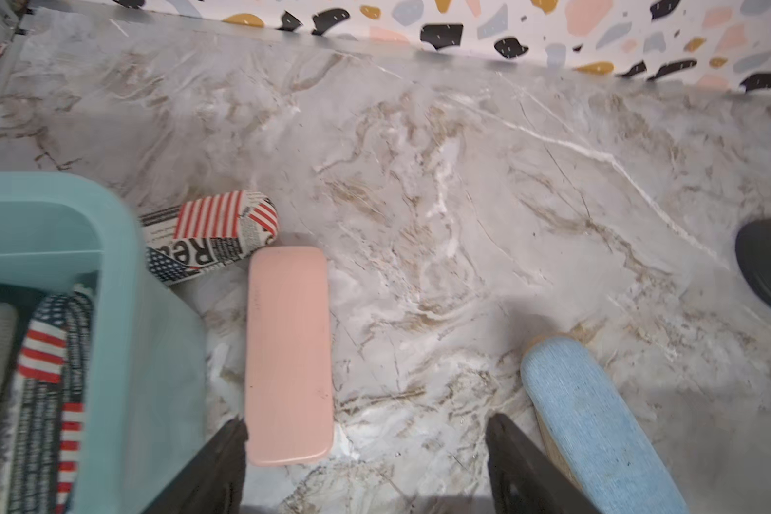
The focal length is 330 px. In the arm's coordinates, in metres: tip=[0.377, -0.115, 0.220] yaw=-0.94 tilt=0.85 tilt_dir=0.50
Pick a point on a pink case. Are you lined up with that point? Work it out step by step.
Pink case: pixel (291, 353)
Going straight down, the gripper lands at: (332, 402)
Gap right in the image ≈ -0.034 m
Gap up in the image ≈ 0.033 m
Image right, in the arm's axes = (cos(yaw), sin(yaw)) = (cos(-0.94), sin(-0.94)) = (0.590, -0.808)
Image up, in the arm's axes = (-sin(yaw), cos(yaw)) = (0.808, 0.590)
Move = gap right × image right + gap up × image up = -0.034 × (0.590, -0.808) + 0.033 × (0.808, 0.590) = (0.007, 0.047) m
Target = tip + move = (0.377, -0.115) + (0.007, 0.047) = (0.384, -0.068) m
Length of the move = √(0.007² + 0.047²) = 0.048 m
Lined up (within 0.02 m)? 0.048 ≥ 0.02, so no
